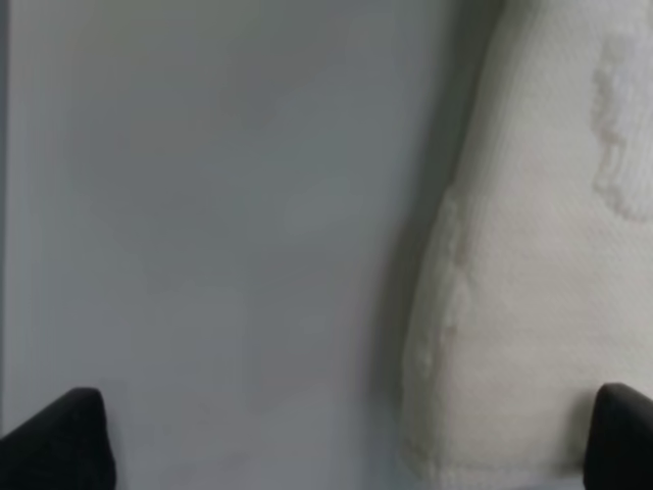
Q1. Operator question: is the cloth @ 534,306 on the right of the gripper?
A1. yes

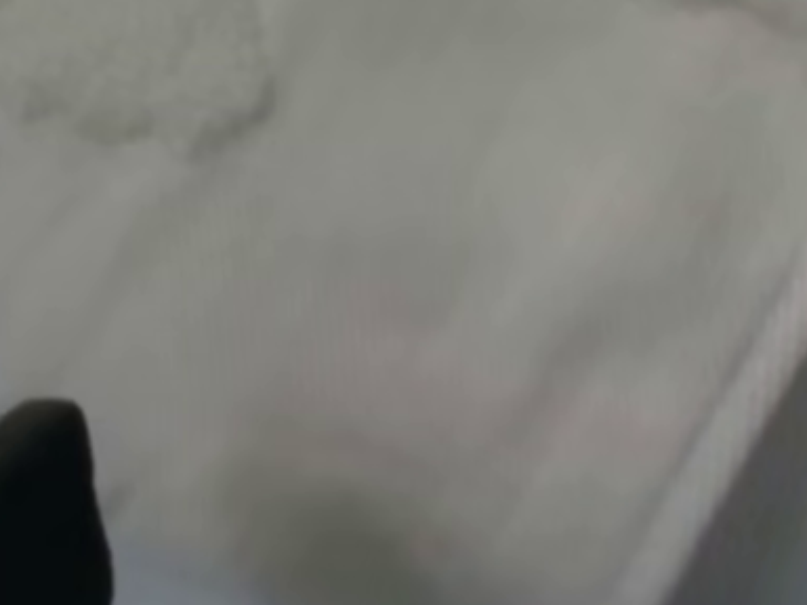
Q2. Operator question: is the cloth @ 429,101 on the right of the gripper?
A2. no

